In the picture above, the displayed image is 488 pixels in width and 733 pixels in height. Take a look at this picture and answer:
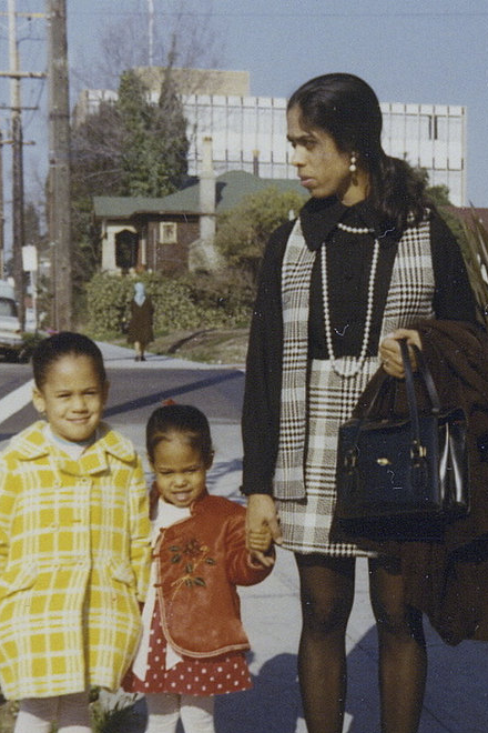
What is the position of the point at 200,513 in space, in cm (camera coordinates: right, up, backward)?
(-12, -39, -343)

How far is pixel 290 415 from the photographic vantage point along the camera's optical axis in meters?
3.32

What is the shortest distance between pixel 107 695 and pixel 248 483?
5.00 ft

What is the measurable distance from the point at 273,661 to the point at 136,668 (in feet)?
5.48

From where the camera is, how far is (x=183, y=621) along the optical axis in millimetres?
3360

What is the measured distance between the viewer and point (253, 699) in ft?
14.7

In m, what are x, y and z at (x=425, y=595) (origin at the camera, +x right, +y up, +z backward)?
(0.45, -0.56, -3.15)

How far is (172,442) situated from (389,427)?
0.63 m

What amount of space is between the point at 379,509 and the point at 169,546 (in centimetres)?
67

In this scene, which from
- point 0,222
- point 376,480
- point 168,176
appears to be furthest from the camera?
point 0,222

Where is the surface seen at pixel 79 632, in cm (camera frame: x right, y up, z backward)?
(-41, -65, -314)

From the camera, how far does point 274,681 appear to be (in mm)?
4714

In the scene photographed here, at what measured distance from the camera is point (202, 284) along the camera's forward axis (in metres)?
42.5

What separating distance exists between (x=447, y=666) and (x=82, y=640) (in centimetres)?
212

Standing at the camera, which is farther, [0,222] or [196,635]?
[0,222]

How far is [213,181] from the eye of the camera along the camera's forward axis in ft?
166

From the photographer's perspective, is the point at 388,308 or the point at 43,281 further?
the point at 43,281

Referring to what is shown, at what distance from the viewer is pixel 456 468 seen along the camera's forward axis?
3.00 metres

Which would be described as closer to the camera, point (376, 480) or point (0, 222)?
point (376, 480)

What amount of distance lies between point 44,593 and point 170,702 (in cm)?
51

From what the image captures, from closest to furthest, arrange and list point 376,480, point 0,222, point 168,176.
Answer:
1. point 376,480
2. point 168,176
3. point 0,222

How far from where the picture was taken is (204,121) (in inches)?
3102

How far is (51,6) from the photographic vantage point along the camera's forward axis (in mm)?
17952
